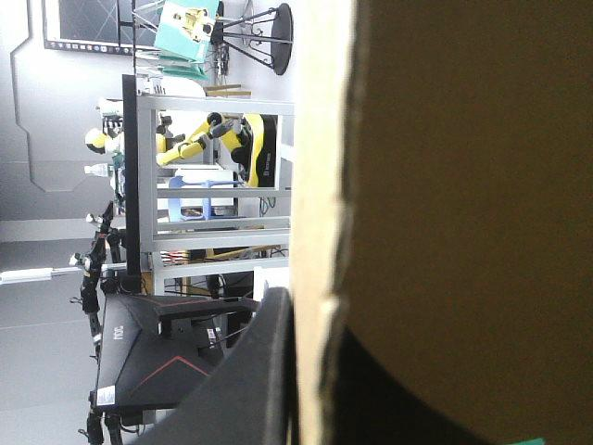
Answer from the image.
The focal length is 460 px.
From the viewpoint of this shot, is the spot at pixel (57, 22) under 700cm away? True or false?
True.

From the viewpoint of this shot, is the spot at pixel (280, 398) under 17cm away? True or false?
True.

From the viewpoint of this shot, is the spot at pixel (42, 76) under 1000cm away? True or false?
True.

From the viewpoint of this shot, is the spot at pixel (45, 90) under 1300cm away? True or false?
True.

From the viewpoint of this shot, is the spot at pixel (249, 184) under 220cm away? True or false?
False.

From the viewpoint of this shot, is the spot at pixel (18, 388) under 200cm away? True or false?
False.

